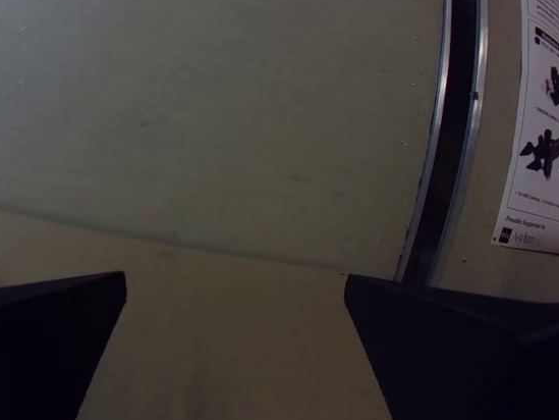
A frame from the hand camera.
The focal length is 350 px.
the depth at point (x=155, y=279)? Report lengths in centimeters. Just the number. 41.8
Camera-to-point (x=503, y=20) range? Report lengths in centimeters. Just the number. 55.4
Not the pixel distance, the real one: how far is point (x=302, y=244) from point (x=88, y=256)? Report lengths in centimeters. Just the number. 34.6
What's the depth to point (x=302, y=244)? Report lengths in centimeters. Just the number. 59.8
